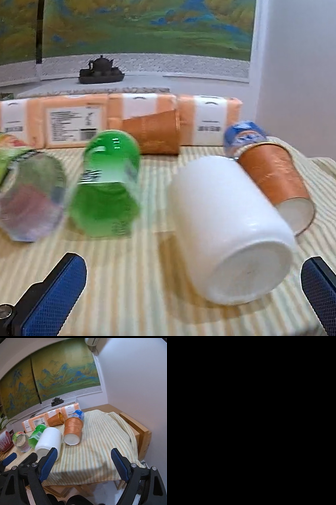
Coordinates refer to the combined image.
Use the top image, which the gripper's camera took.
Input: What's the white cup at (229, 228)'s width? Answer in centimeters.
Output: 7.0 centimeters
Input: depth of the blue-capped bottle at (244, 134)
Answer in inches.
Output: 13.3 inches
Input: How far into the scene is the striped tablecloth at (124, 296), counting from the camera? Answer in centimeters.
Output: 16.7 centimeters
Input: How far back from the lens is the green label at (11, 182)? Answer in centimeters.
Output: 16.5 centimeters
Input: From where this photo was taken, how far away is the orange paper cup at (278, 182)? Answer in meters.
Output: 0.231 meters
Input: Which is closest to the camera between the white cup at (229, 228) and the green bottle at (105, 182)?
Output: The white cup
